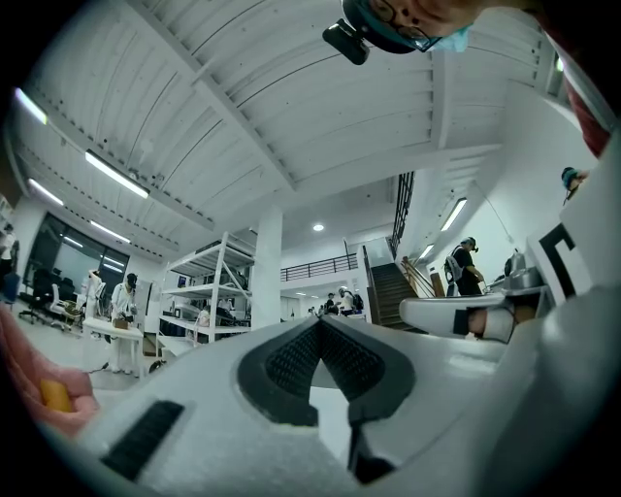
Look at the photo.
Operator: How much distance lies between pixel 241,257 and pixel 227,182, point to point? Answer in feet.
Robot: approximately 3.8 feet
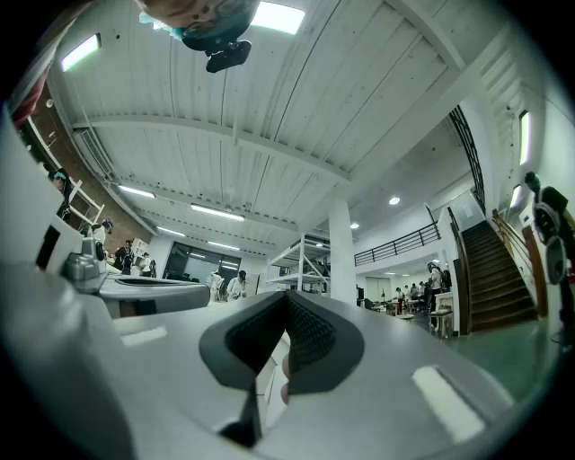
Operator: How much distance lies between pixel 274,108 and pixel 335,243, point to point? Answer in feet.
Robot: approximately 6.3 feet
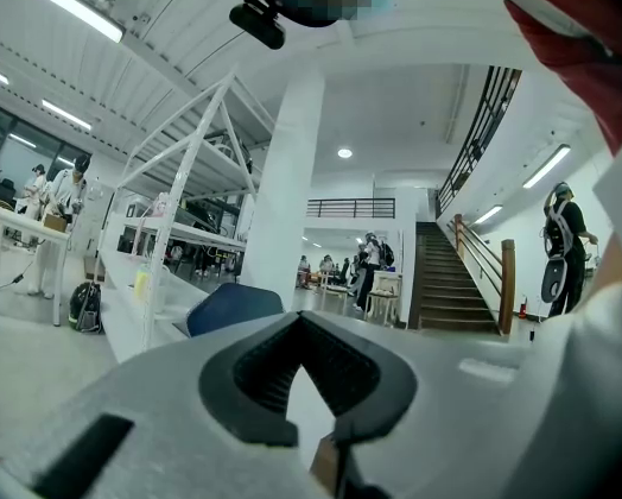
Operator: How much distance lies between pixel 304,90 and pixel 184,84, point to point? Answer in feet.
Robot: approximately 6.1 feet
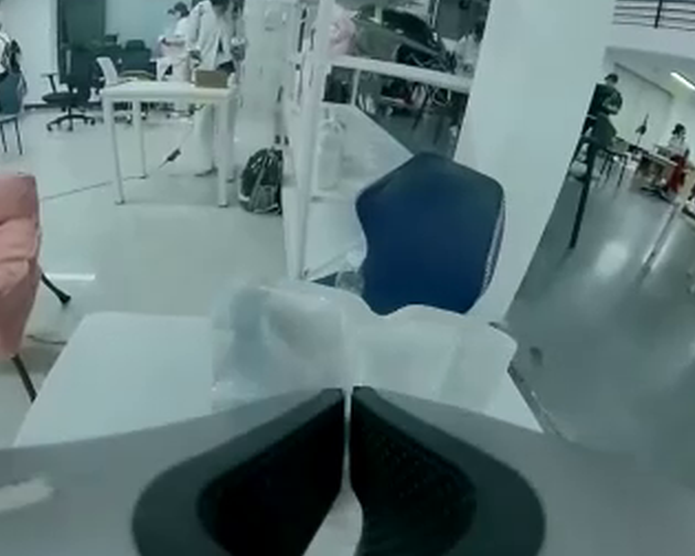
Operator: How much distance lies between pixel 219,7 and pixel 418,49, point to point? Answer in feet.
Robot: approximately 6.0 feet
